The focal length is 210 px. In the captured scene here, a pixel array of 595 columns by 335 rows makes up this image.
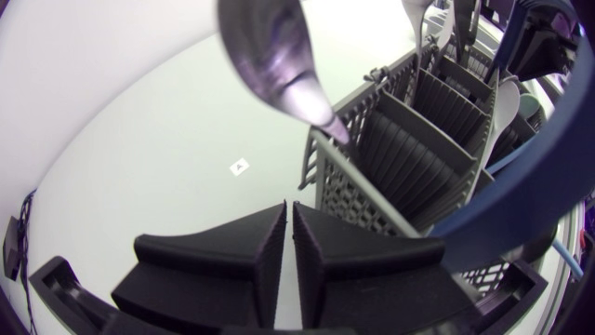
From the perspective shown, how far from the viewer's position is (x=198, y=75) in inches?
13.23

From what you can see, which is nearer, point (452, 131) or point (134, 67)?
point (452, 131)

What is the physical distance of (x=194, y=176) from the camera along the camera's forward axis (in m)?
0.219

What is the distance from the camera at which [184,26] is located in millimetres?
393

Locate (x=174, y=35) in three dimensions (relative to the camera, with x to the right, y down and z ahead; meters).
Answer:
(-0.271, -0.275, 0.391)

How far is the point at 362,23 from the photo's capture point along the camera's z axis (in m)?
0.412

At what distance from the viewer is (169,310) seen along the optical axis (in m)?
0.027

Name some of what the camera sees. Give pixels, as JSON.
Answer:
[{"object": "large spoon", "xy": [271, 56]}]

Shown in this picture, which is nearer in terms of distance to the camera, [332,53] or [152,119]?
[152,119]

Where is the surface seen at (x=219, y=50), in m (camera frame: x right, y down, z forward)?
(-0.141, -0.207, 0.381)

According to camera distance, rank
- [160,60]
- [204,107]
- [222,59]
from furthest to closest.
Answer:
[160,60]
[222,59]
[204,107]

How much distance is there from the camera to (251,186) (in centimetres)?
20.6

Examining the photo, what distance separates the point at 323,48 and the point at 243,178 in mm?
272

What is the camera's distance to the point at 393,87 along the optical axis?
11.8 centimetres

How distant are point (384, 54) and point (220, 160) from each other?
32.6 centimetres

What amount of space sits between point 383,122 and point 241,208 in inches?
5.77

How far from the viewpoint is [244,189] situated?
205mm

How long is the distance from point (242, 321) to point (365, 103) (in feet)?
0.358
